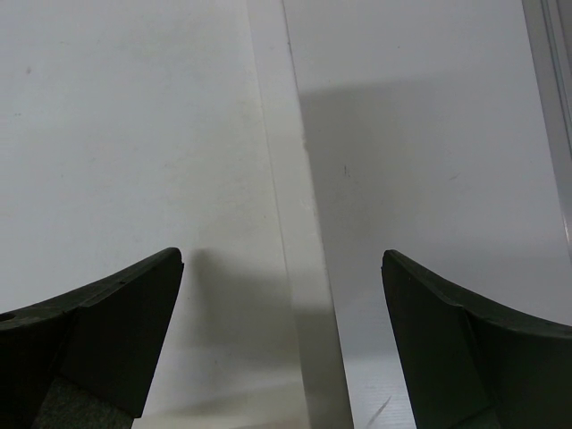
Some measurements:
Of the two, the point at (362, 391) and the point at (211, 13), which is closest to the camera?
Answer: The point at (211, 13).
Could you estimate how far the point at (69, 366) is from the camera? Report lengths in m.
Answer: 0.079m.
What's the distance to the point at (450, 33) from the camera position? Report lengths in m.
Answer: 0.421m.
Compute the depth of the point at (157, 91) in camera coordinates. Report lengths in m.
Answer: 0.173m.
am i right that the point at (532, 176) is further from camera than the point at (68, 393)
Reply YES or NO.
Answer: YES.
